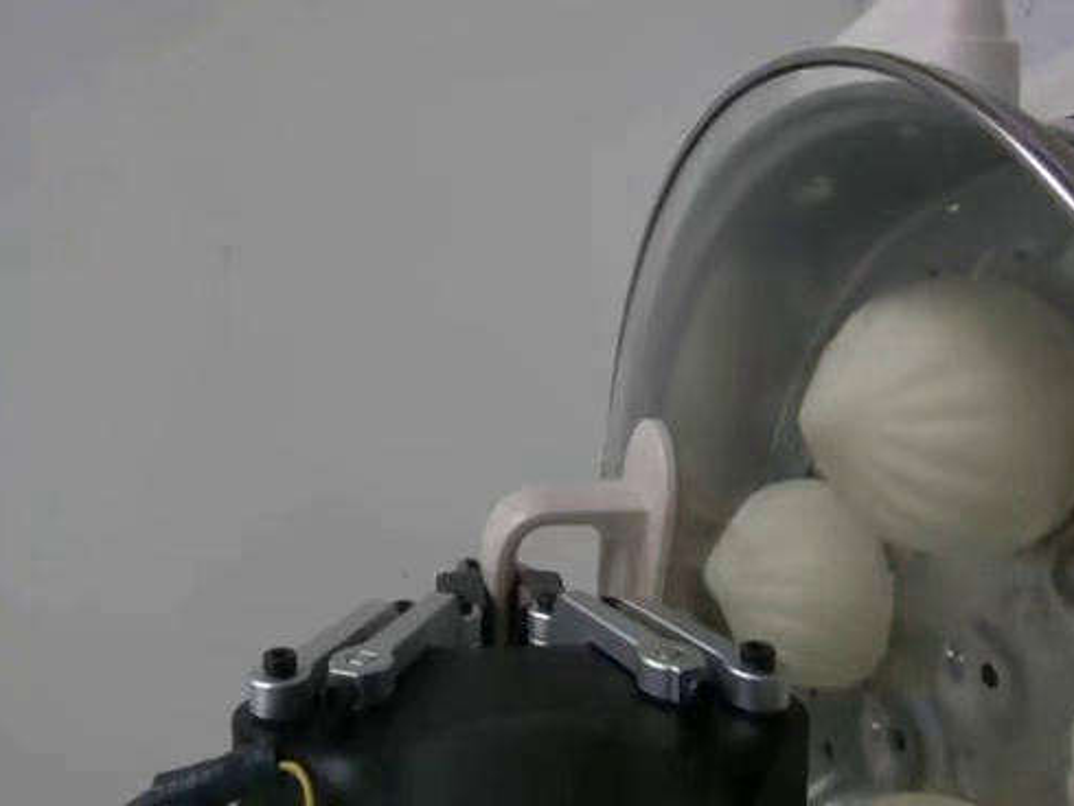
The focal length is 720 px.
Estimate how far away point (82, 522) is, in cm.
52.9
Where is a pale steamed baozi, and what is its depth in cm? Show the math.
Location: (950, 401)
Endpoints: (950, 279), (950, 550)
Apparent size = 550 - 279 = 271 px
True size ≈ 7.3 cm
Depth = focal length * true size / apparent size = 720 * 7.3 / 271 = 19.4 cm
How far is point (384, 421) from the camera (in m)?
0.524
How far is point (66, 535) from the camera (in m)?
0.530
